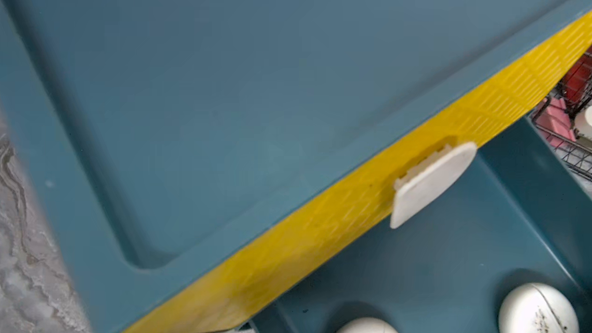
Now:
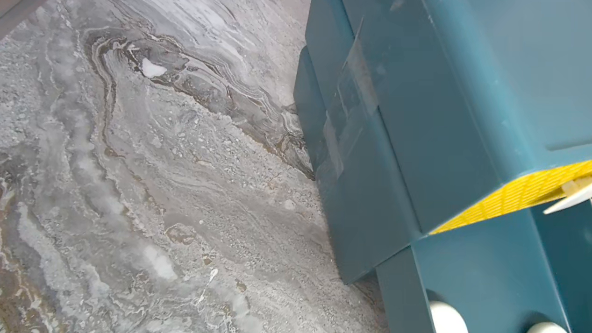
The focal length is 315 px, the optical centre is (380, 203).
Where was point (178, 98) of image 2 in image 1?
hidden
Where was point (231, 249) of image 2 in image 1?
hidden
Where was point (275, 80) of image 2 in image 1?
hidden
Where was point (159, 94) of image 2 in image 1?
hidden
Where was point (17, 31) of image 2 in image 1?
out of view
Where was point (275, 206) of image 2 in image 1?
hidden
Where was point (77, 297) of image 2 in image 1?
out of view
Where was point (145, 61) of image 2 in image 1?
hidden
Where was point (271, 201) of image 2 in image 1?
hidden
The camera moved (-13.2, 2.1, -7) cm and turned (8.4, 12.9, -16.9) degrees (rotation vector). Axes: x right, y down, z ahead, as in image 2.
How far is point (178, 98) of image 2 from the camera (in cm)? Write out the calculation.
Match in image 1: hidden, so can't triangulate
Estimated depth ≈ 30.0 cm
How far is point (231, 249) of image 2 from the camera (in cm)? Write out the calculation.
Match in image 1: hidden, so can't triangulate
Estimated depth ≈ 27.1 cm
